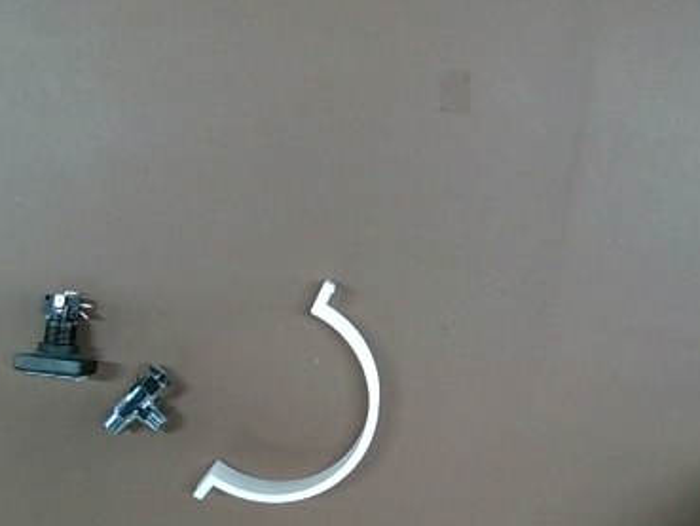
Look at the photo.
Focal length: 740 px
Measure pixel column 374, row 52 to the white curved strip at pixel column 351, row 456, straight line. Answer in a sentence.
The distance of pixel column 374, row 52 from the white curved strip at pixel column 351, row 456 is about 29.9 cm.

Estimate the camera's range to the white curved strip at pixel column 351, row 456. Answer in a sentence.
The camera depth at the white curved strip at pixel column 351, row 456 is 55.0 cm.

how far between pixel column 501, row 266 and pixel column 126, row 338
Answer in a sentence.
Pixel column 126, row 338 lies at a distance from pixel column 501, row 266 of about 29.1 cm.

Distance between pixel column 526, row 399 and pixel column 27, row 105 please
Answer in a sentence.
The segment joining pixel column 526, row 399 and pixel column 27, row 105 has a length of 43.4 cm.

How far back from the lens is pixel column 321, row 407? Answer in a sentence.
From where the picture was taken, pixel column 321, row 407 is about 56.3 cm away.

From this vantage point, how far off is pixel column 501, row 266? Answer in a sentence.
Pixel column 501, row 266 appears at a camera distance of 54.8 cm.

At what distance from the camera does pixel column 374, row 52 appear? Answer in a sentence.
The distance from the camera to pixel column 374, row 52 is 54.0 cm.

Checking: how far is pixel column 27, row 105 from my camera right now? Answer in a sentence.
From the lens, pixel column 27, row 105 is about 55.6 cm away.

